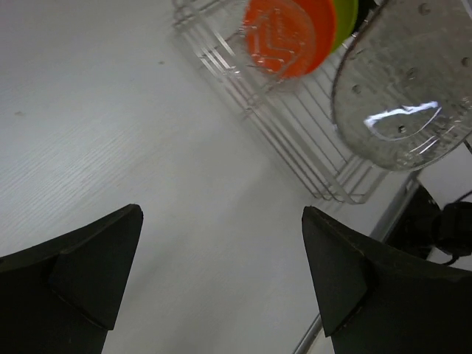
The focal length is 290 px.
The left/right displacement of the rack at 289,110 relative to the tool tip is one hundred ten millimetres to the right.
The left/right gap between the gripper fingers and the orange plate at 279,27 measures seventy-nine millimetres to the right.
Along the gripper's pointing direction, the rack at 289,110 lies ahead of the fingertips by three hundred forty-eight millimetres.
